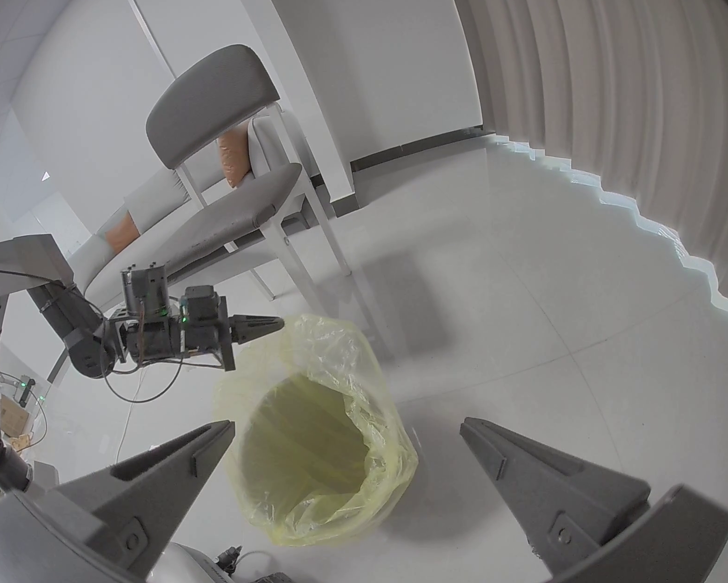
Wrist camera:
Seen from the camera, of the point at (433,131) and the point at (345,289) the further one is the point at (433,131).
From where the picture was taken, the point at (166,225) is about 1197 millimeters away.
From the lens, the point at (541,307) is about 541 millimeters away.
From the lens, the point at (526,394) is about 419 millimeters away.
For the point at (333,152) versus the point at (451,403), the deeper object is the point at (333,152).
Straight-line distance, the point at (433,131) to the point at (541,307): 1647 millimeters.
